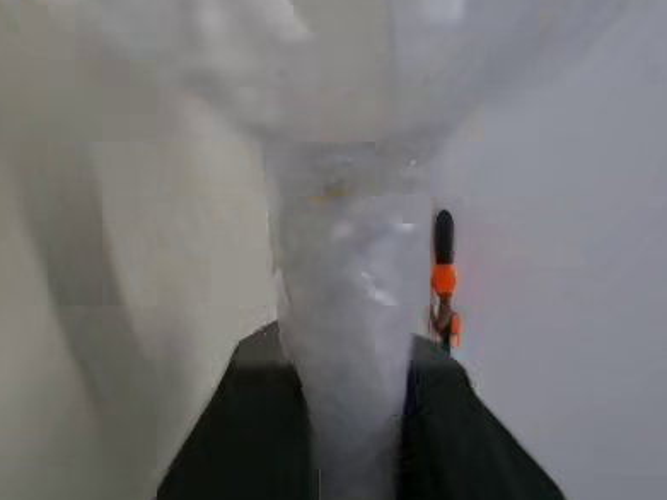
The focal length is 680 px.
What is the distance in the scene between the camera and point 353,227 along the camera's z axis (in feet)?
0.21

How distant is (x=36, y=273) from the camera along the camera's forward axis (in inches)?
3.54

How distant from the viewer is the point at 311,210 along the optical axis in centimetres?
6.4

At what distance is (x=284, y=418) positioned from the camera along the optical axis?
2.57 inches

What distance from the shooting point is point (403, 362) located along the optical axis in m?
0.07

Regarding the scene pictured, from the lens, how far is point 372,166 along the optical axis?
0.07 m

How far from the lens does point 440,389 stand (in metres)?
0.07

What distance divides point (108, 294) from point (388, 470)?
0.06 m

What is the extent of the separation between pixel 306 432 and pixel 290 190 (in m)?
0.02

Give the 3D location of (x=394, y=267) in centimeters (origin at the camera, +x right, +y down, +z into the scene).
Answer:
(0.6, 0.2, 6.6)

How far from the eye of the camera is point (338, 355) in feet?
0.22

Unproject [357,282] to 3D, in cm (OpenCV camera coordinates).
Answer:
(0.2, 0.3, 6.5)

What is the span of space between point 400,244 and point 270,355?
2.0 cm

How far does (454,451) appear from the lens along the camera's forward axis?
0.212 ft

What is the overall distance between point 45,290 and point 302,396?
0.146 ft

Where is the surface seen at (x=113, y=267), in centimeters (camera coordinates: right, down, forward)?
(-3.6, 0.3, 10.7)
